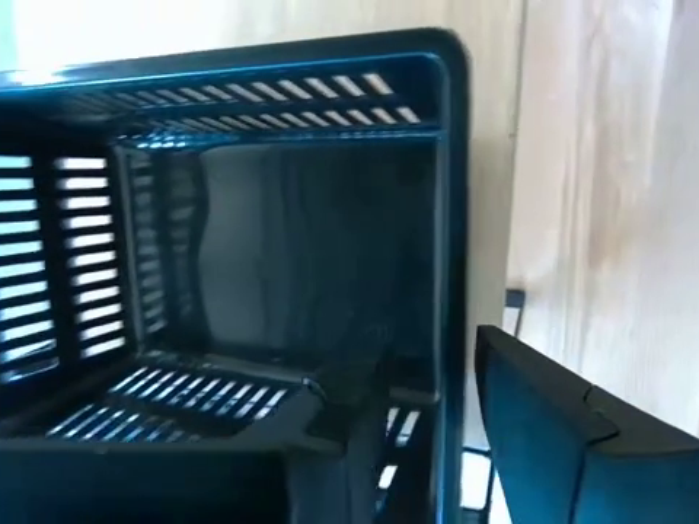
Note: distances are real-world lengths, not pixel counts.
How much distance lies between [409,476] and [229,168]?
4.74 inches

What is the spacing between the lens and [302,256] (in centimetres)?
17.1

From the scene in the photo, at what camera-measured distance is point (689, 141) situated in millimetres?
232

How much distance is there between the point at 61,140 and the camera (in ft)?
0.580

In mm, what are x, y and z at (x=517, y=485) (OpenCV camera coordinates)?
(29, 38, 77)

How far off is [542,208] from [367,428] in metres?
0.234

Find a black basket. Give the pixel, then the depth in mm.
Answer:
(220, 233), 183 mm

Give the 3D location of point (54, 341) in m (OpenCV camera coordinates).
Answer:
(-0.104, 0.028, 0.178)

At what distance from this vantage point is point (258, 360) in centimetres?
18.3

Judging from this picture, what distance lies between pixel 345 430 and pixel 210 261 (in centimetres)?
13.8

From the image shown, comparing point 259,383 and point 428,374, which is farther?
point 259,383

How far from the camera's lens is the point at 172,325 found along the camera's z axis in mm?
197

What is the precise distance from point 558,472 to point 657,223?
23.5cm

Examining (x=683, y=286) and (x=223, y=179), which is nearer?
(x=223, y=179)

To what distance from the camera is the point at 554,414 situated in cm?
6.4

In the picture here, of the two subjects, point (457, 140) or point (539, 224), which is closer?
point (457, 140)

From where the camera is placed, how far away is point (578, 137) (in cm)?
25.3

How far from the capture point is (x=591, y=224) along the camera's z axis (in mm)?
258
